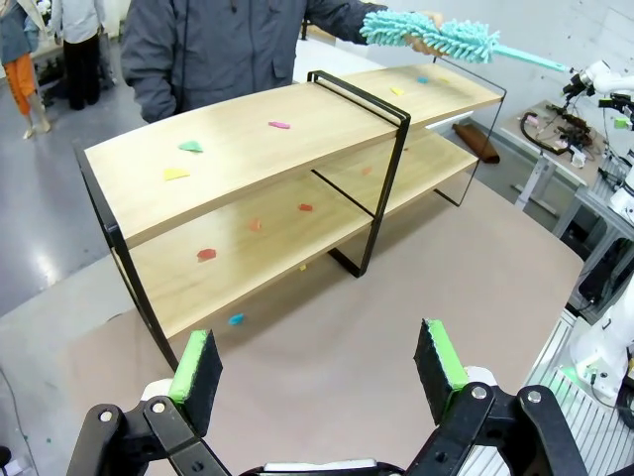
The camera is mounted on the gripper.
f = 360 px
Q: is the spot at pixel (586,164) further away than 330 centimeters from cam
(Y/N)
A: N
